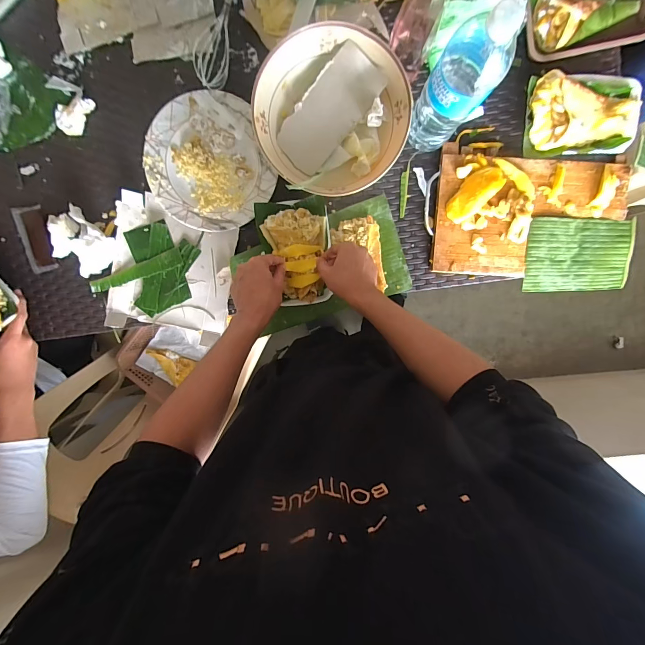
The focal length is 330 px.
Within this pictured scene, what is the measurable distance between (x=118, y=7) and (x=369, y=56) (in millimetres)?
411

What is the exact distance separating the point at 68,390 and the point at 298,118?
772 mm

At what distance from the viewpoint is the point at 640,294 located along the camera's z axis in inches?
51.25

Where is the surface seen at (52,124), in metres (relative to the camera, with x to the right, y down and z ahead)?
(-0.450, -0.330, 0.543)

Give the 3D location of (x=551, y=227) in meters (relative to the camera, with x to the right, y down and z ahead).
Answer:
(0.399, -0.165, 0.567)

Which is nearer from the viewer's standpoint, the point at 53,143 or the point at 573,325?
the point at 53,143

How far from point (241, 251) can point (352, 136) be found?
0.268 m

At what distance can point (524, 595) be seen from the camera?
211mm

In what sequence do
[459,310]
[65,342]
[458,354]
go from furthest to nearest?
[459,310] > [65,342] > [458,354]

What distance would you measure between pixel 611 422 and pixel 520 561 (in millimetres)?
1232

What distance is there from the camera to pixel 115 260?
22.51 inches

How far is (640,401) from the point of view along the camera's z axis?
44.84 inches

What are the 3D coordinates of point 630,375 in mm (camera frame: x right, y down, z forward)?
(1198, 207, 1268)

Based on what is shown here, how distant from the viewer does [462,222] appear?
56.7 centimetres

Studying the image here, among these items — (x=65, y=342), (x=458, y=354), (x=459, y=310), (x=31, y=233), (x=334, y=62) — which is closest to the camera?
(x=458, y=354)

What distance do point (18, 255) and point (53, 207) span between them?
0.110m

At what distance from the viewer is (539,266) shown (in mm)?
576

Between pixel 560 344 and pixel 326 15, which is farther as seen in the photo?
pixel 560 344

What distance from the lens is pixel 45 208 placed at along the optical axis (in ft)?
1.830

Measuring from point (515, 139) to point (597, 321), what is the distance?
111.3cm

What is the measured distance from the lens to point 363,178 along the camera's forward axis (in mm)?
545

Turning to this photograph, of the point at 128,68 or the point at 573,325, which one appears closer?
the point at 128,68

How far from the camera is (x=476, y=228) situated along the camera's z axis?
0.568 m
